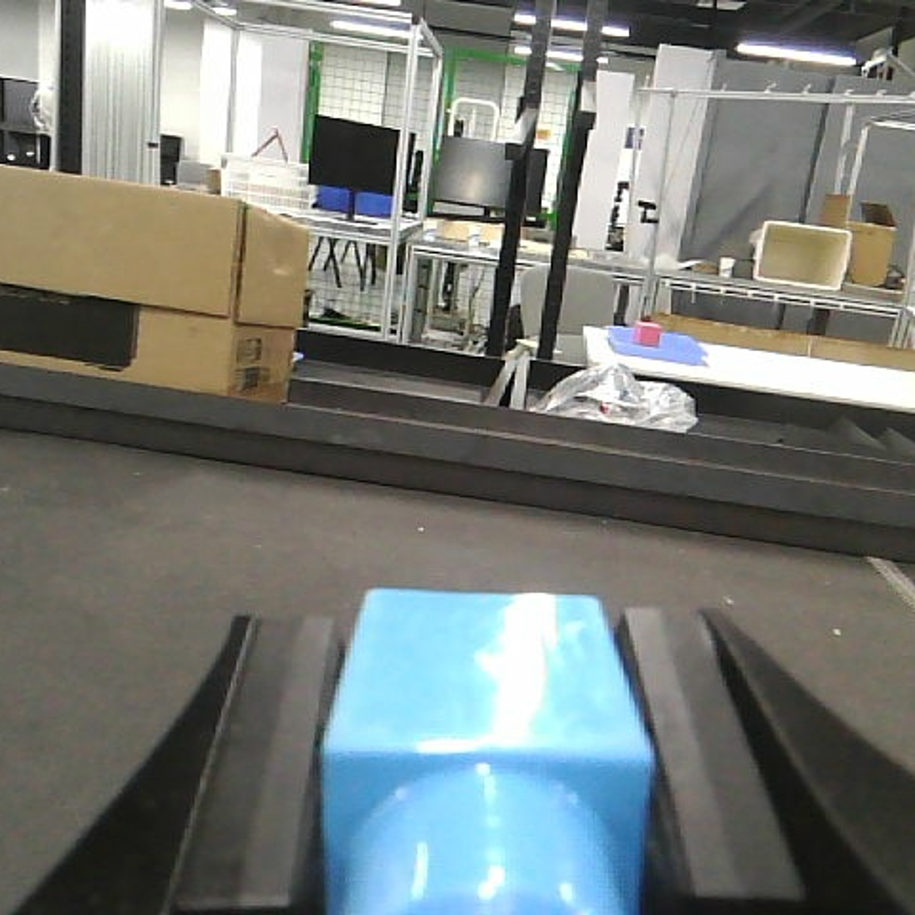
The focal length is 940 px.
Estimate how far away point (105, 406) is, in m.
1.052
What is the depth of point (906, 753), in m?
0.668
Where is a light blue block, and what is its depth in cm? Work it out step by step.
Location: (485, 715)
Edges: (323, 752), (652, 752)
Span in the image = 652 − 323 = 329 px
Physical span ≈ 2.9 cm
Depth = focal length × physical span ÷ span in the image = 940 × 2.9 ÷ 329 = 8.3 cm
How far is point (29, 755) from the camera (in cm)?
54.3
